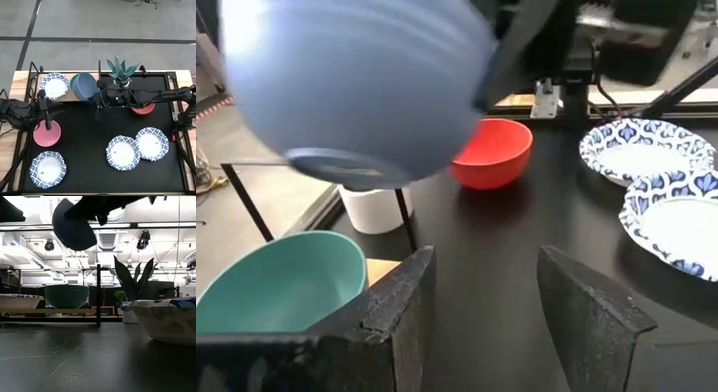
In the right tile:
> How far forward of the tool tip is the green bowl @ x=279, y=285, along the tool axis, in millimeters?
201 mm
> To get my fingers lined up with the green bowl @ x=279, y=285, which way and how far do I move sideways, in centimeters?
left 18.6 cm
